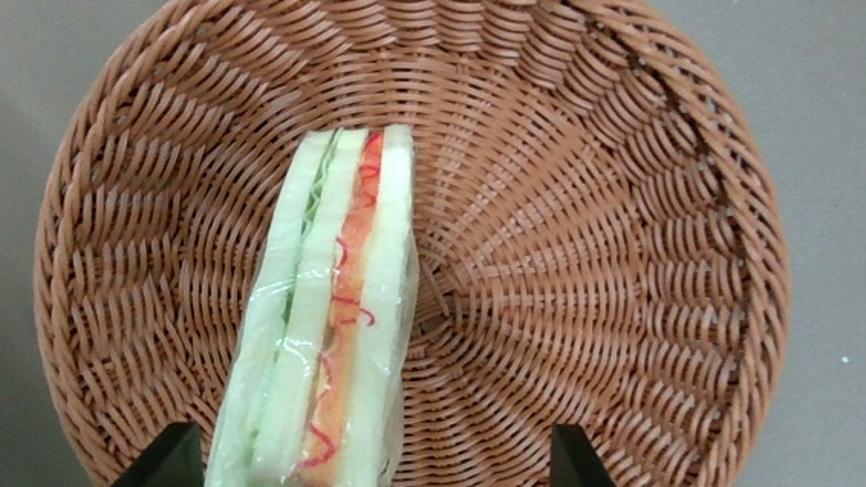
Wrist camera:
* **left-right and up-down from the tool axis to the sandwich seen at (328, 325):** 1.9 cm left, 2.1 cm up
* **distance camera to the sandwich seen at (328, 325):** 19.0 cm
